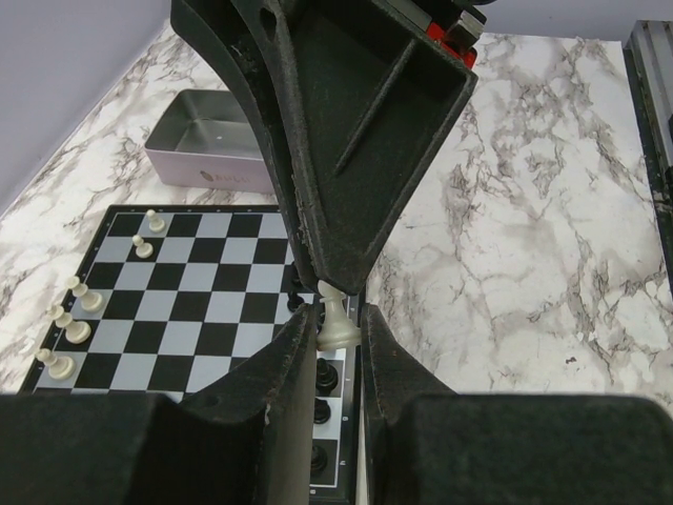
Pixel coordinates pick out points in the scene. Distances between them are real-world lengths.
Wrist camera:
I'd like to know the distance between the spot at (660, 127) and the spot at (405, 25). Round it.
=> 55 cm
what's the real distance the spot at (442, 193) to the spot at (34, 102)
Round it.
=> 51 cm
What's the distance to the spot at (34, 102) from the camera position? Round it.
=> 58 cm
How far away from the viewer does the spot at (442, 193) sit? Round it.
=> 50 cm
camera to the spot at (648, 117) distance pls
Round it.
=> 55 cm
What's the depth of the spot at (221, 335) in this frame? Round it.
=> 40 cm
